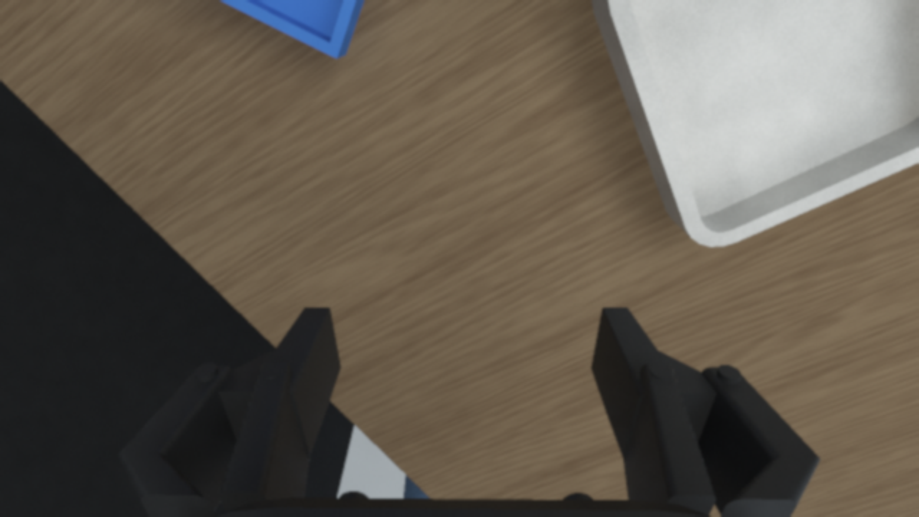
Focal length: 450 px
Should the jaws be shifted right to match up with the tray at pixel (766, 102)?
Yes

Teleop check — nudging the hand 1 inch forward, would it still be short of the tray at pixel (766, 102)?
Yes

gripper to the point at (649, 262): go left or go right?
I'm going with right.

gap between jaw tips and the point at (527, 243)? In inches, please.
roughly 2.6 inches

